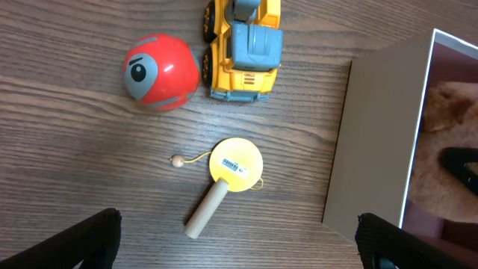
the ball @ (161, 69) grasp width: 0.053 meters
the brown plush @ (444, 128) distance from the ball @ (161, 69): 0.236 meters
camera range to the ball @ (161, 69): 0.167 meters
